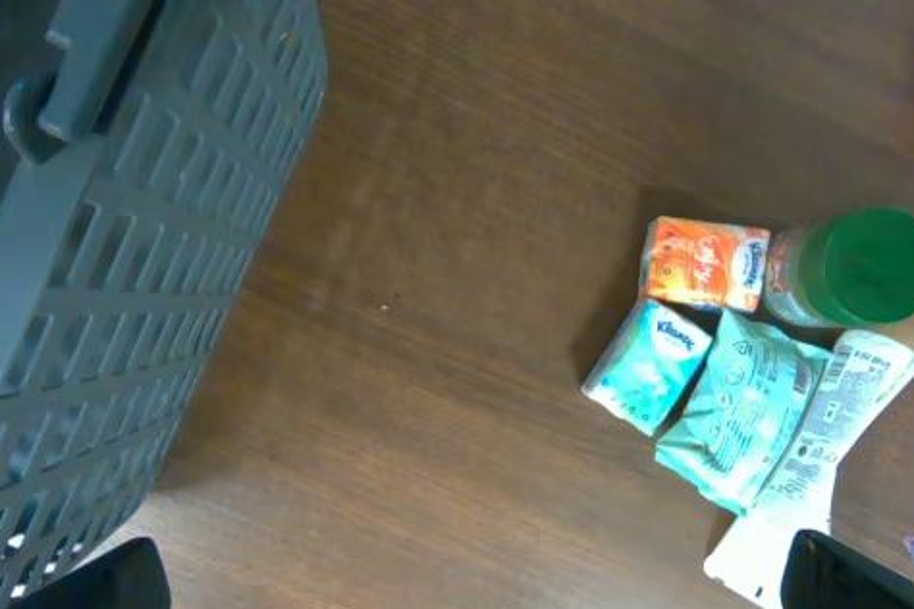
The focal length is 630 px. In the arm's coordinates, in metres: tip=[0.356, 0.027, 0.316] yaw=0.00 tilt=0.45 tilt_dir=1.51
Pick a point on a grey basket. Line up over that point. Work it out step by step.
Grey basket: pixel (141, 195)
Where the gripper would land: (463, 393)
Error right in the image ≈ -0.112 m
Error up in the image ≈ 0.083 m
Image right, in the arm's axes = (cos(yaw), sin(yaw)) = (cos(0.00), sin(0.00)) = (1.000, 0.000)
Image up, in the arm's axes = (-sin(yaw), cos(yaw)) = (0.000, 1.000)
Move = error right × image right + error up × image up = -0.112 × (1.000, 0.000) + 0.083 × (0.000, 1.000) = (-0.112, 0.083) m
New position = tip + move = (0.356, 0.027) + (-0.112, 0.083) = (0.244, 0.110) m
Length of the move = √((-0.112)² + 0.083²) = 0.139 m
Lined up before the move (within 0.02 m)? 0.139 ≥ 0.02, so no
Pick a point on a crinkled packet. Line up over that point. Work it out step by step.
Crinkled packet: pixel (639, 378)
Where the gripper would land: (463, 393)
Error right in the image ≈ 0.109 m
Error up in the image ≈ 0.014 m
Image right, in the arm's axes = (cos(yaw), sin(yaw)) = (cos(0.00), sin(0.00)) = (1.000, 0.000)
Image up, in the arm's axes = (-sin(yaw), cos(yaw)) = (0.000, 1.000)
Move = error right × image right + error up × image up = 0.109 × (1.000, 0.000) + 0.014 × (0.000, 1.000) = (0.109, 0.014) m
New position = tip + move = (0.356, 0.027) + (0.109, 0.014) = (0.465, 0.041) m
Length of the move = √(0.109² + 0.014²) = 0.110 m
Lined up before the move (within 0.02 m)? 0.110 ≥ 0.02, so no
